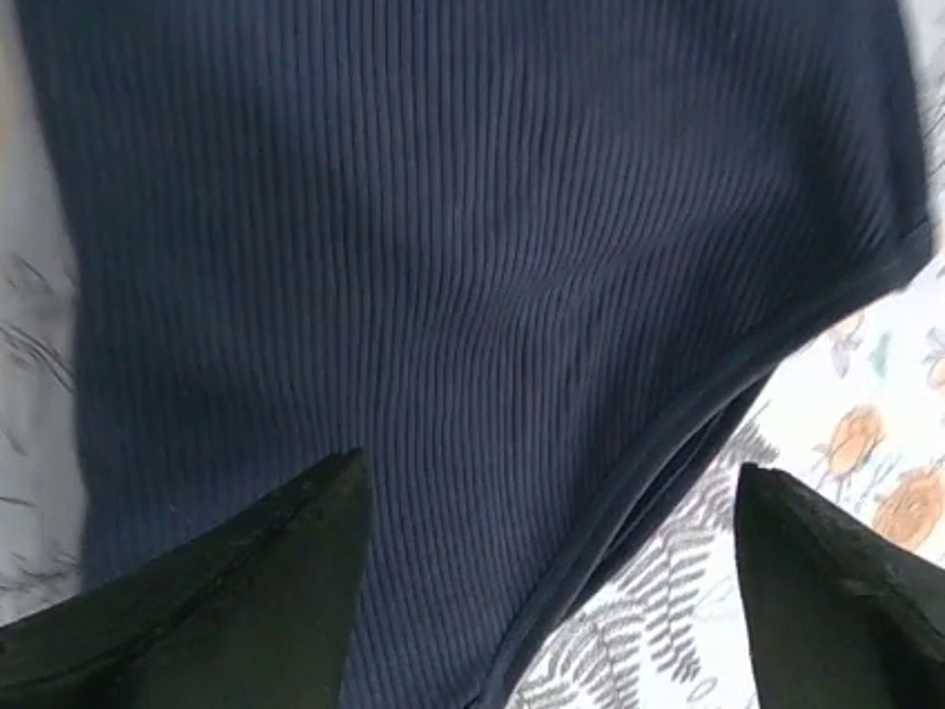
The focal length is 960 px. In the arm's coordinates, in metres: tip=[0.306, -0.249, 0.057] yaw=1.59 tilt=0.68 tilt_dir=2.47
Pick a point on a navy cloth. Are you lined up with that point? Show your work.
Navy cloth: pixel (473, 76)
Spot straight below the gripper: (468, 412)
Gap right in the picture ~ 0.003 m
Gap up in the picture ~ 0.060 m
Picture right, in the arm's axes = (cos(yaw), sin(yaw)) = (cos(1.59), sin(1.59)) = (-0.019, 1.000)
Picture up, in the arm's axes = (-sin(yaw), cos(yaw)) = (-1.000, -0.019)
Move = gap right * picture right + gap up * picture up = 0.003 * (-0.019, 1.000) + 0.060 * (-1.000, -0.019) = (-0.060, 0.002) m
Target = tip + move = (0.306, -0.249) + (-0.060, 0.002) = (0.246, -0.247) m
Distance to move = sqrt((-0.060)**2 + 0.002**2) = 0.060 m
Lined up (within 0.02 m)? 0.060 >= 0.02, so no
